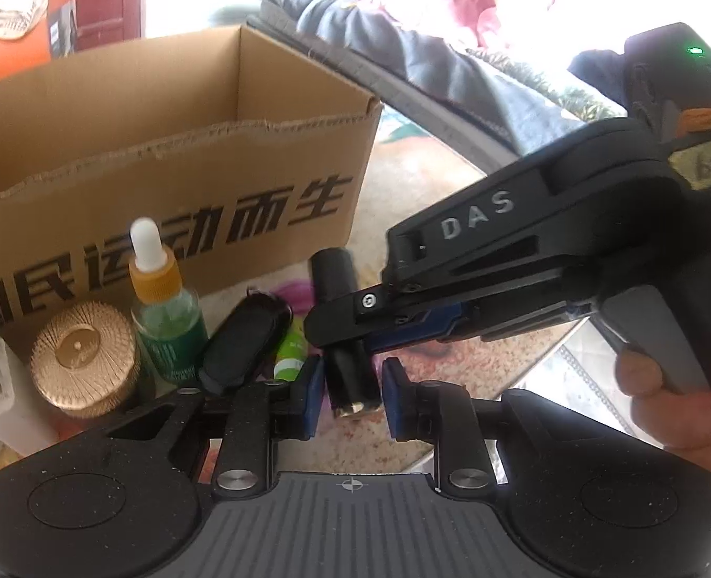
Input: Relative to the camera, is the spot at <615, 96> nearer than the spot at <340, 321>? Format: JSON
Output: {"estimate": false}
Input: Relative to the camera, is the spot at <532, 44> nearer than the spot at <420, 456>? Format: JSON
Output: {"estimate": false}
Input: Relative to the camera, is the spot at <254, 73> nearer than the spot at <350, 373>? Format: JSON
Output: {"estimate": false}
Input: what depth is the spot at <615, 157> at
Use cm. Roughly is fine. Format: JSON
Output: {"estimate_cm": 7}
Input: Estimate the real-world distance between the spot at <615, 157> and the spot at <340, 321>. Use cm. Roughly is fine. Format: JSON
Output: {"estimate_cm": 10}
